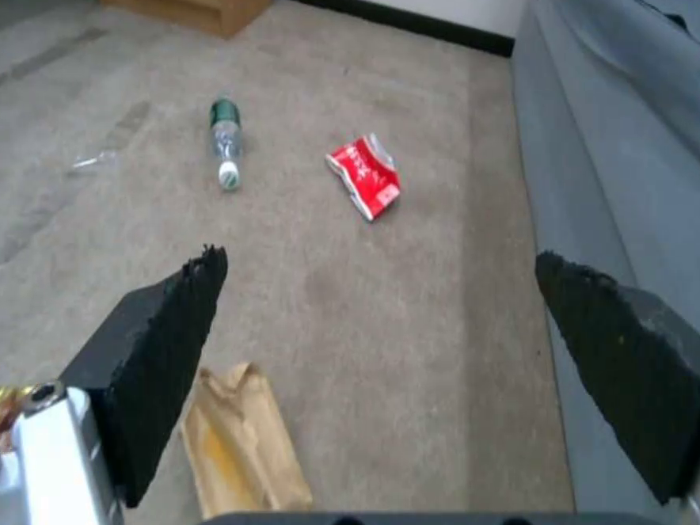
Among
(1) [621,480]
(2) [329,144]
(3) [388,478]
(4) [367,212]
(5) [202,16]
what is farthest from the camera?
(5) [202,16]

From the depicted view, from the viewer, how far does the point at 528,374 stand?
503 millimetres

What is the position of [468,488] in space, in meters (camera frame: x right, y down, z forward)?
(0.127, 0.180, 0.405)

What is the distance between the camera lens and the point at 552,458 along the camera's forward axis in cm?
43.6

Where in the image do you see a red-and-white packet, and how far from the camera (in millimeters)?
(366,175), 690 millimeters

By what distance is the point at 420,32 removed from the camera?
1.302 metres

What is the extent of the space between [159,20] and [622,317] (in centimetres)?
126.8

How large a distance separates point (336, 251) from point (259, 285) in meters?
0.129

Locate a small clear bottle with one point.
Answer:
(226, 142)

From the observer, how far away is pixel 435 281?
58.7cm

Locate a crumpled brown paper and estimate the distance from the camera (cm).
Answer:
[241,444], 34.5 cm

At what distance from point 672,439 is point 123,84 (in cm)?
99.3

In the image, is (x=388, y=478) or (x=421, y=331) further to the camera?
(x=421, y=331)

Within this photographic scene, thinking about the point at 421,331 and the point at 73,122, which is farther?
the point at 73,122

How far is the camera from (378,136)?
83.5 cm

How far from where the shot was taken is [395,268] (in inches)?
23.32

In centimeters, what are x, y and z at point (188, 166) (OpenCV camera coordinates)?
(-28.6, -12.8, 68.5)

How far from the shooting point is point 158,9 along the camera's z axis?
3.535 feet

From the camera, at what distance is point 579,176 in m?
0.500

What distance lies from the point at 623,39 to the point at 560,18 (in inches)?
11.66
